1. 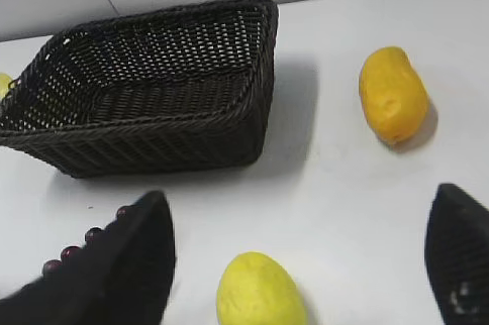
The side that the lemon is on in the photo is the right.
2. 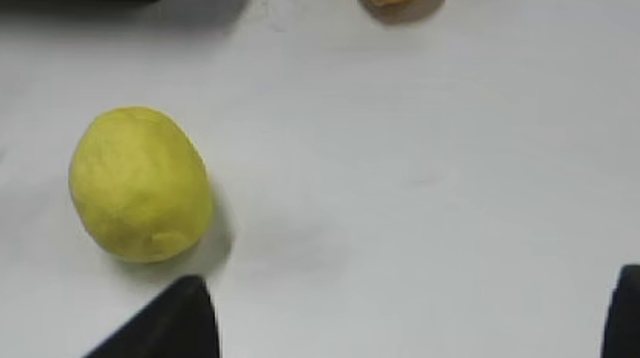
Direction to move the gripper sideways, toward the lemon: left.
